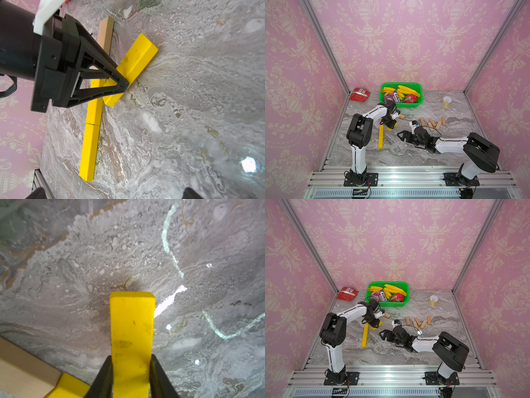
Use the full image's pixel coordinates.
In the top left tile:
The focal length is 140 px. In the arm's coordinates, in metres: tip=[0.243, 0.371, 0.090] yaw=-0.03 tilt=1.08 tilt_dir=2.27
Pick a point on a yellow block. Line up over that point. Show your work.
Yellow block: pixel (90, 149)
Where the gripper would land: (172, 183)
Offset right in the image ≈ -0.137 m
Offset up in the image ≈ 0.034 m
Image right, in the arm's axes = (cos(yaw), sin(yaw)) = (cos(-0.03), sin(-0.03)) = (1.000, -0.030)
Image up, in the arm's axes = (-sin(yaw), cos(yaw)) = (0.030, 1.000)
Move = offset right · image right + offset up · image up = -0.137 · (1.000, -0.030) + 0.034 · (0.030, 1.000) = (-0.136, 0.038) m
Goal = tip + move = (0.243, 0.371) + (-0.136, 0.038) = (0.107, 0.409) m
Distance to move = √((-0.136)² + 0.038²) = 0.141 m
Lined up to begin with (within 0.02 m)? 0.141 ≥ 0.02, so no
